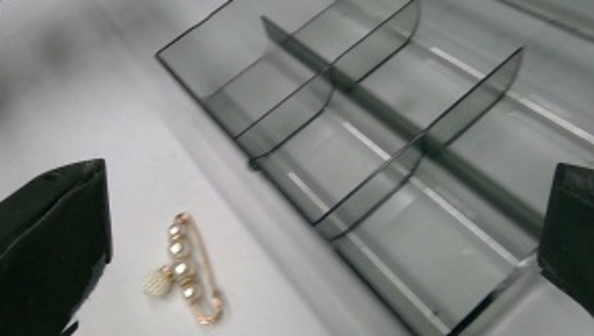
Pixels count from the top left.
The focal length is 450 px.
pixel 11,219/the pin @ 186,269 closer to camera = pixel 11,219
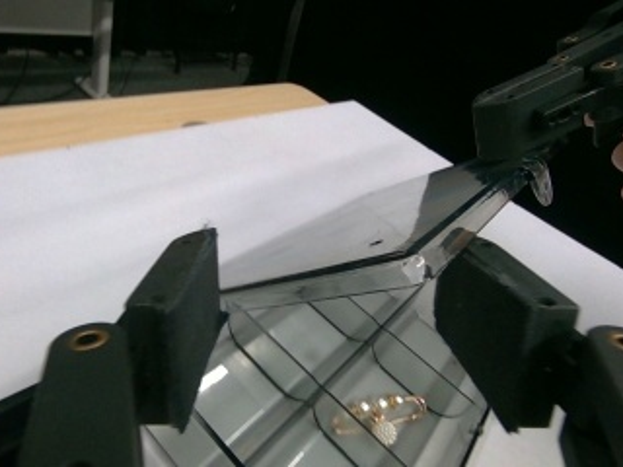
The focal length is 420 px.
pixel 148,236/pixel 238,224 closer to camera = pixel 148,236
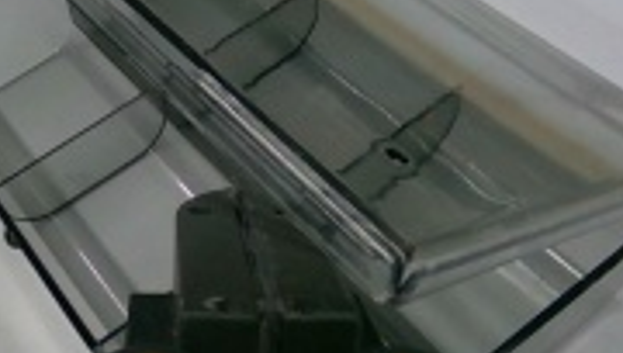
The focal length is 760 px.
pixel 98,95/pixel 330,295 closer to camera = pixel 330,295
